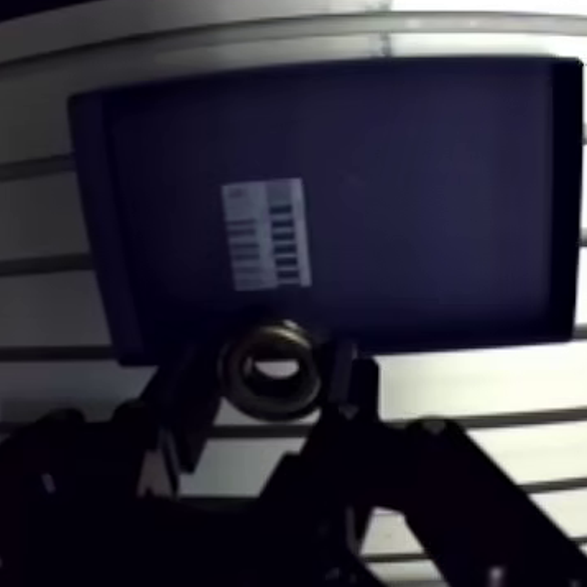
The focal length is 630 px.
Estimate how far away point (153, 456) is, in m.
0.118
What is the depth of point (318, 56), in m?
0.253
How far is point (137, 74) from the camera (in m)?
0.251
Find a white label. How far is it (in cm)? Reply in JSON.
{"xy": [262, 204], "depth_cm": 27.1}
